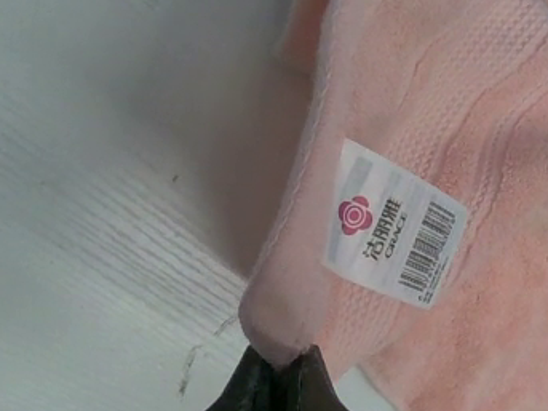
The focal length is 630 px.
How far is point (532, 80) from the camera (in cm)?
25.3
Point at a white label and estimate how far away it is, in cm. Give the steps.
Position in the image: (397, 227)
Opposite edges: (363, 284), (411, 172)
Span in the image = sqrt((411 - 363)^2 + (284 - 172)^2) = 122 px
True span ≈ 4.4 cm
Distance = focal length * true span / span in the image = 630 * 4.4 / 122 = 22.7 cm
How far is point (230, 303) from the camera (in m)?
0.257
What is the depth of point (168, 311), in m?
0.249
